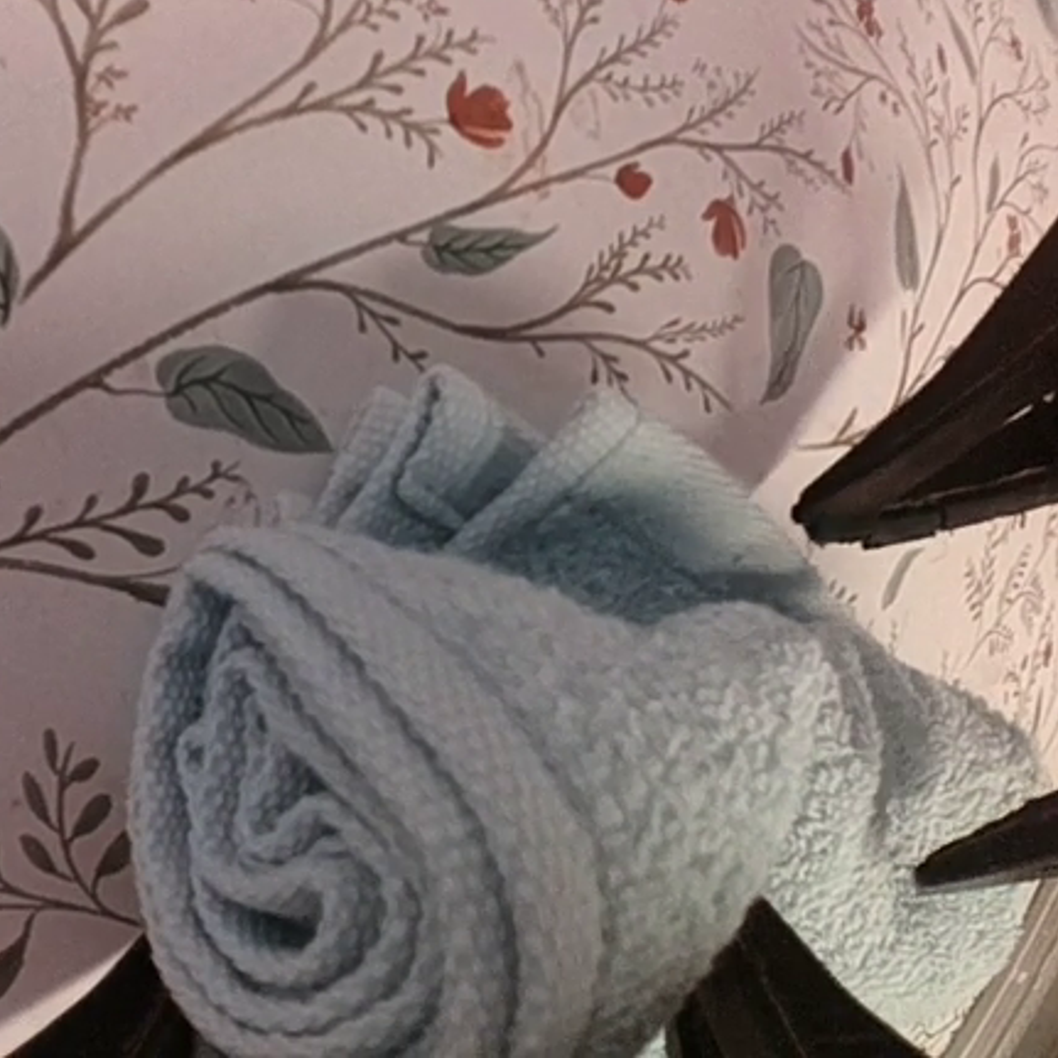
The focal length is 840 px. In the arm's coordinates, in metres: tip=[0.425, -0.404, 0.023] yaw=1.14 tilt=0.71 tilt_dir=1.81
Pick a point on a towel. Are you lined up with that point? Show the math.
Towel: at (492, 727)
Spot straight below the gripper: (390, 821)
Error right in the image: about -0.017 m, ignoring height (the point only appears right of the landing spot because of the viewpoint)
Error up in the image: about 0.032 m
Image right, in the arm's axes = (cos(yaw), sin(yaw)) = (cos(1.14), sin(1.14)) = (0.418, 0.909)
Image up, in the arm's axes = (-sin(yaw), cos(yaw)) = (-0.909, 0.418)
Move = error right * image right + error up * image up = -0.017 * (0.418, 0.909) + 0.032 * (-0.909, 0.418) = (-0.036, -0.002) m
Target = tip + move = (0.425, -0.404) + (-0.036, -0.002) = (0.389, -0.406) m
Distance to move = sqrt((-0.036)^2 + (-0.002)^2) = 0.036 m
Lined up (within 0.02 m)? 0.036 >= 0.02, so no
